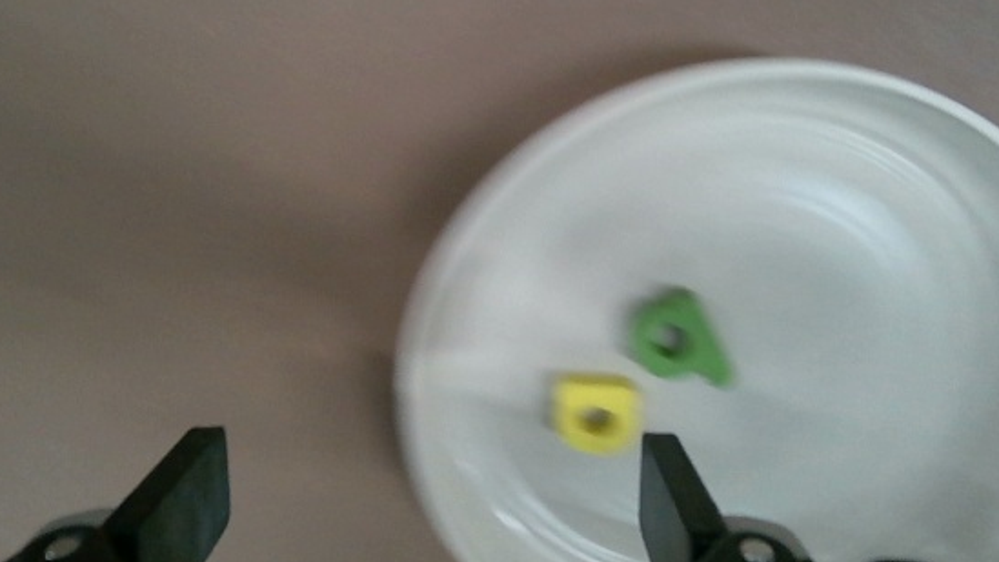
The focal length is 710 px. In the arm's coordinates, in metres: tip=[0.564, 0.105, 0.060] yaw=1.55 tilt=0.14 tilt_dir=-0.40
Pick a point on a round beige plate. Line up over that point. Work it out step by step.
Round beige plate: pixel (883, 208)
Spot straight below the gripper: (457, 353)
Error right in the picture: about 0.124 m
Error up in the picture: about 0.043 m
Picture right, in the arm's axes = (cos(yaw), sin(yaw)) = (cos(1.55), sin(1.55)) = (0.021, 1.000)
Picture up, in the arm's axes = (-sin(yaw), cos(yaw)) = (-1.000, 0.021)
Move = error right * picture right + error up * picture up = 0.124 * (0.021, 1.000) + 0.043 * (-1.000, 0.021) = (-0.040, 0.125) m
New position = tip + move = (0.564, 0.105) + (-0.040, 0.125) = (0.524, 0.230) m
Distance to move = sqrt((-0.040)^2 + 0.125^2) = 0.131 m
Lined up before the move (within 0.02 m)? 0.131 >= 0.02, so no
